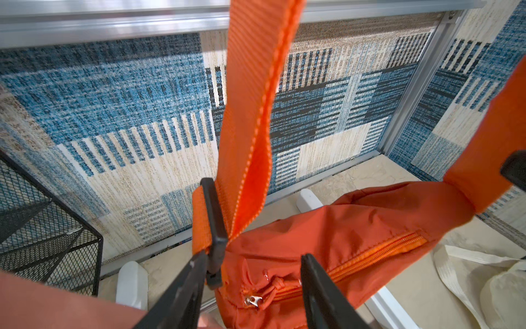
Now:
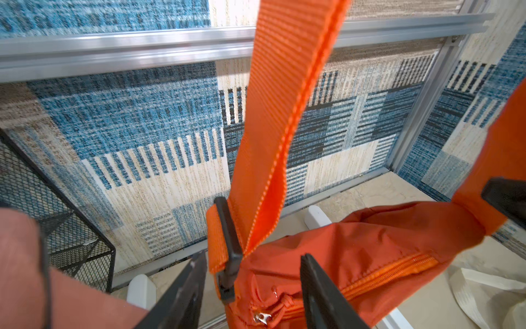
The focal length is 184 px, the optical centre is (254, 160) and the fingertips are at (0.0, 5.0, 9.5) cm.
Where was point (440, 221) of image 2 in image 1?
[430, 201]
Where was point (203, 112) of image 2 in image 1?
[189, 92]
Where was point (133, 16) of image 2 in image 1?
out of view
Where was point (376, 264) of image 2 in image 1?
[366, 245]
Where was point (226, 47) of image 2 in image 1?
[212, 17]
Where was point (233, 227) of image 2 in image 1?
[219, 210]
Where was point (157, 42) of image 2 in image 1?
[135, 8]
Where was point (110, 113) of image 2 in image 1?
[84, 93]
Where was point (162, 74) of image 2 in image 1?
[140, 49]
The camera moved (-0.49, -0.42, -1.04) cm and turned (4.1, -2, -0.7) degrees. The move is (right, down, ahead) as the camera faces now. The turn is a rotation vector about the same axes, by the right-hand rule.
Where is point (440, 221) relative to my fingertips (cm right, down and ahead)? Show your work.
Match in image 1: (430, 201)
Lens distortion: small
With the camera's turn undone = (430, 201) rotated by (-4.1, 2, 0.7) degrees = (446, 219)
Shift in x = 446 − 440 = 6 px, too small to triangulate
Depth by eye ≈ 17.5 cm
Right of the camera ≈ 17.7 cm
Down from the camera ≈ 5.5 cm
Offset = (right, down, depth) − fingertips = (17.7, 5.5, 17.5) − (0.0, 5.0, 9.5) = (17.7, 0.5, 8.0) cm
Between the fingers? no
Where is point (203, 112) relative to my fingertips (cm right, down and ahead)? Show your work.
Match in image 1: (189, 92)
Lens distortion: small
With the camera's turn undone = (189, 92) rotated by (-4.1, 2, 0.7) degrees = (198, 107)
Shift in x = 198 − 203 = -5 px, too small to triangulate
Depth by eye ≈ 29.1 cm
Right of the camera ≈ -8.0 cm
Down from the camera ≈ -7.0 cm
Offset = (right, down, depth) − fingertips = (-8.0, -7.0, 29.1) − (0.0, 5.0, 9.5) = (-8.0, -12.0, 19.6) cm
Between the fingers? no
